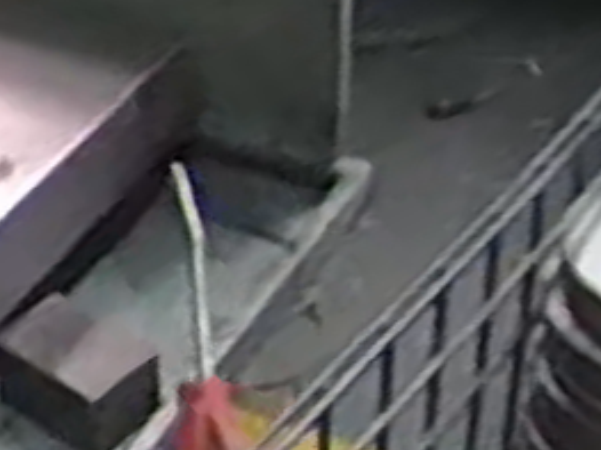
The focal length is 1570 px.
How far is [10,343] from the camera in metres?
0.833

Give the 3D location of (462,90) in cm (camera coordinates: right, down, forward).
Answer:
(23.8, -19.9, 238.6)

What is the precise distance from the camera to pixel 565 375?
2.555 feet

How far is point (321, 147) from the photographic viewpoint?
1.024 m

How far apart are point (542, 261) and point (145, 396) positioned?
0.712 feet

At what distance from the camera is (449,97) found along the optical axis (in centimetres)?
239.9

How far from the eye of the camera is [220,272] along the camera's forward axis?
939mm

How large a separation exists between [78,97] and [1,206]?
5.13 inches

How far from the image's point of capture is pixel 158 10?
1.072 meters

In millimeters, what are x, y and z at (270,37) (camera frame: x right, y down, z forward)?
(-20, -123, 1046)

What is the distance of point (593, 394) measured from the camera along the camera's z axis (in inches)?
30.39

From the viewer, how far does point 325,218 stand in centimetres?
99.1

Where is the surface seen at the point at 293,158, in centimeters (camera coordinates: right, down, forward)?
(-0.5, -4.3, 103.6)

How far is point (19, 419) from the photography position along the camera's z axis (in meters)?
0.860
